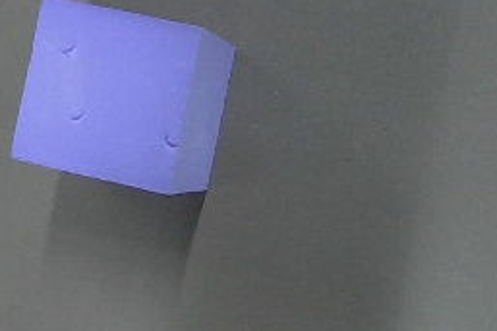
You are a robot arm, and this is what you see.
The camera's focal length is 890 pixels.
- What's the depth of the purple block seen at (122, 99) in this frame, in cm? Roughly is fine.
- 32 cm
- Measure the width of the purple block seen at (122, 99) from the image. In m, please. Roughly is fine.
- 0.08 m
